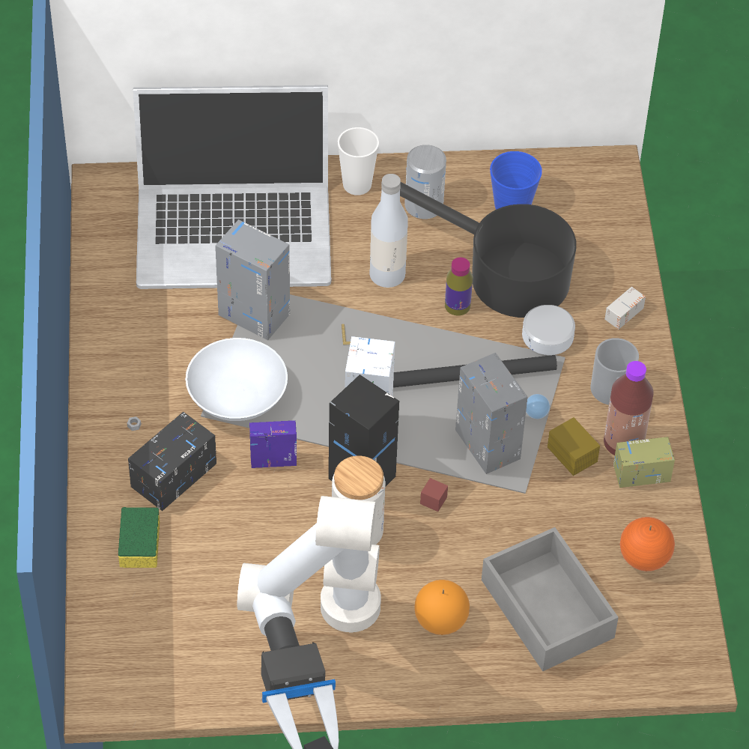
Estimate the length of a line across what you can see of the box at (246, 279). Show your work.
Actual size ≈ 11.6 cm
Opposite edges: (217, 279), (289, 279)
Apparent size = 289 - 217 = 72 px
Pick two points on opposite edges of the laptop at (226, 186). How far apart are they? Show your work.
Actual size ≈ 32.3 cm
Opposite edges: (138, 188), (327, 185)
Apparent size = √((327 - 138)² + (188 - 185)²) = 189 px
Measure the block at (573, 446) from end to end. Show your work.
Actual size ≈ 8.1 cm
Opposite edges: (556, 427), (590, 465)
Apparent size = √((590 - 556)² + (465 - 427)²) = 51 px
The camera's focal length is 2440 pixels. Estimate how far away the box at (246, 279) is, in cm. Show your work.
Distance from the camera = focal length × actual size / apparent size = 2440 × 11.6 / 72 = 393.1 cm
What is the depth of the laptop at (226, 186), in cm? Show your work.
Distance from the camera = focal length × actual size / apparent size = 2440 × 32.3 / 189 = 417.0 cm
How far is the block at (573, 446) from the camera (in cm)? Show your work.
Distance from the camera = focal length × actual size / apparent size = 2440 × 8.1 / 51 = 387.5 cm
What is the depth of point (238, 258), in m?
3.88
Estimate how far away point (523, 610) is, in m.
3.62
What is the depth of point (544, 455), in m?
3.87
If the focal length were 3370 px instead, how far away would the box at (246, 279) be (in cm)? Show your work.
Distance from the camera = focal length × actual size / apparent size = 3370 × 11.6 / 72 = 542.9 cm
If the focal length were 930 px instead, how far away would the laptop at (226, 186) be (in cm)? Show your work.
Distance from the camera = focal length × actual size / apparent size = 930 × 32.3 / 189 = 158.9 cm
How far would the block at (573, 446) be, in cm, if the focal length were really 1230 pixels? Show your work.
Distance from the camera = focal length × actual size / apparent size = 1230 × 8.1 / 51 = 195.4 cm
